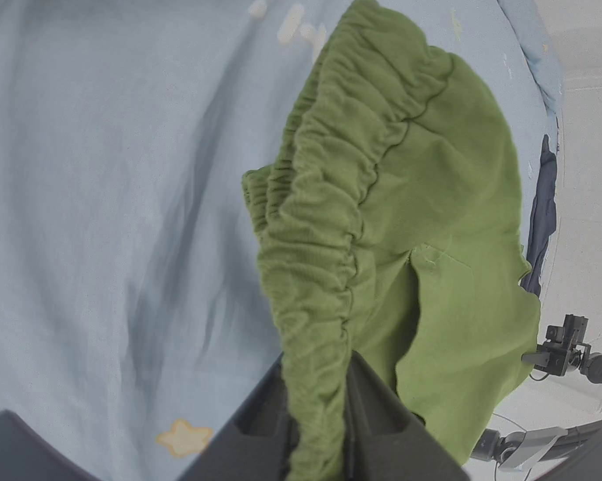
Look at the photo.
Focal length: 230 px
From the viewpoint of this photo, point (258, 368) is 12.0cm away.
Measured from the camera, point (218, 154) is 9.0cm away.
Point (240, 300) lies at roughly 10.8cm from the camera.
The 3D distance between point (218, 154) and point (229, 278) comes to 5.6cm.
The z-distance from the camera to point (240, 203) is 9.9cm.
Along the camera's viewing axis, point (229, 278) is 10.4cm out.
